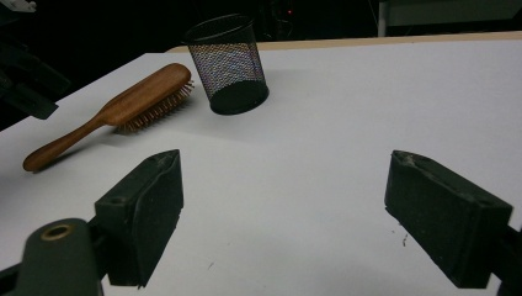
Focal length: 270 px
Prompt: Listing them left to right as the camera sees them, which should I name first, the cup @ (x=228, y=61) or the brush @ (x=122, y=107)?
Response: the brush

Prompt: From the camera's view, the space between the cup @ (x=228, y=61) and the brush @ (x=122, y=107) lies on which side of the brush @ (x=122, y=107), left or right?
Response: right

